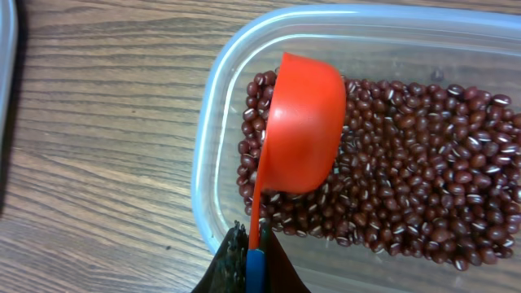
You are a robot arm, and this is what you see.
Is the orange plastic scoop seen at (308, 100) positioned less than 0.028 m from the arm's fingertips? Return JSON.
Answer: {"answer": false}
